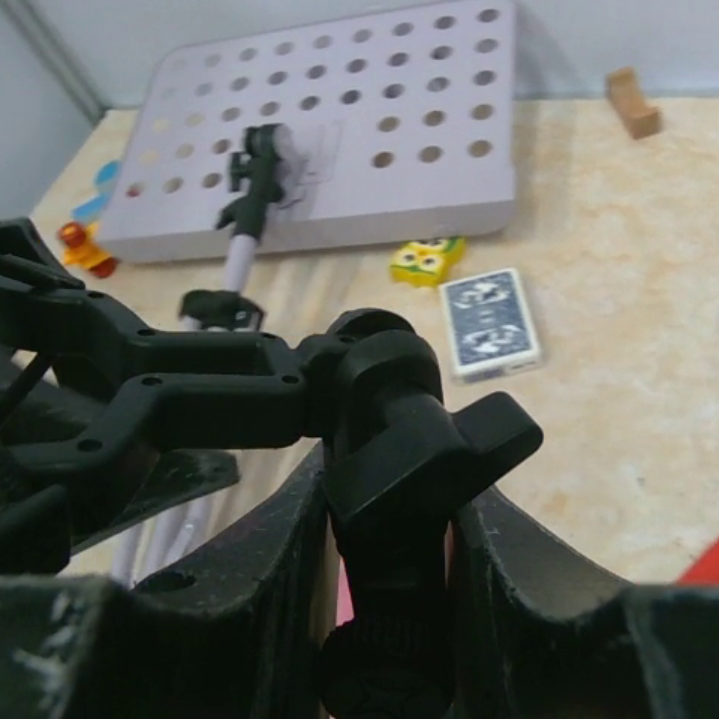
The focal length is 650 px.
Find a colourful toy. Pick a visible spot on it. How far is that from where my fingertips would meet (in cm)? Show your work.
Where the fingertips would meet: at (395, 453), depth ≈ 14.9 cm
Colourful toy: at (423, 261), depth ≈ 55.7 cm
Forward = object depth − fingertip depth = 55.7 − 14.9 = 40.8 cm
Right of the fingertips ≈ 1.3 cm
Down from the fingertips ≈ -10.8 cm
Straight-line distance = √(forward² + right² + down²) = √(40.8² + 1.3² + (-10.8)²) = 42.2 cm
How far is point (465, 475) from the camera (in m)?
0.097
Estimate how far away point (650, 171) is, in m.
0.576
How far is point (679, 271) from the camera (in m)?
0.511
